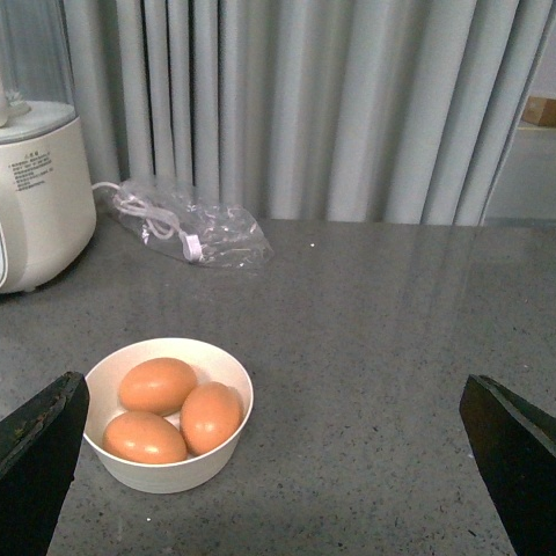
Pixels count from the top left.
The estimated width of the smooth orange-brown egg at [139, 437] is 0.031 meters.
